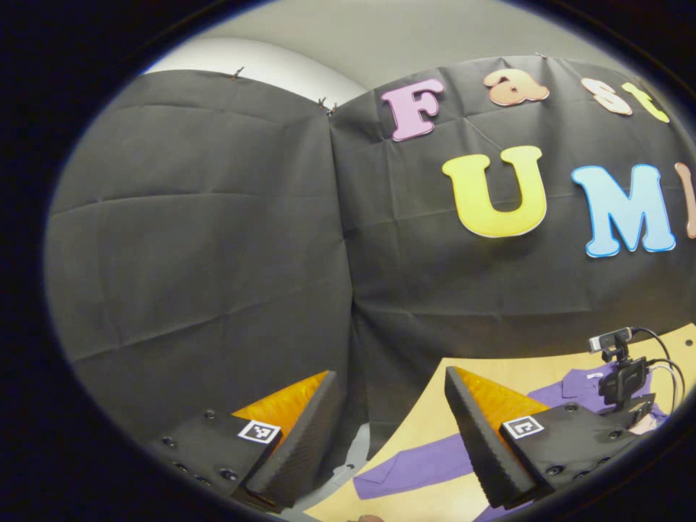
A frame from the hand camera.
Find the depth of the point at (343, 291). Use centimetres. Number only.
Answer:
110.6
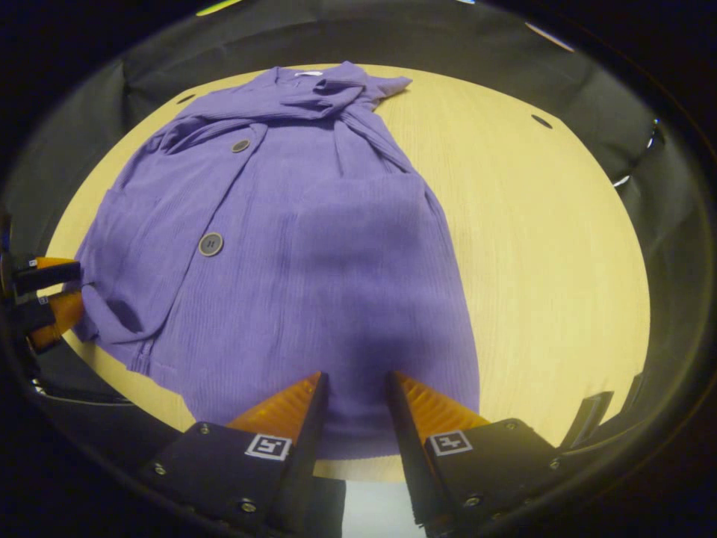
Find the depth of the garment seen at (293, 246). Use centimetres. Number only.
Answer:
15.2
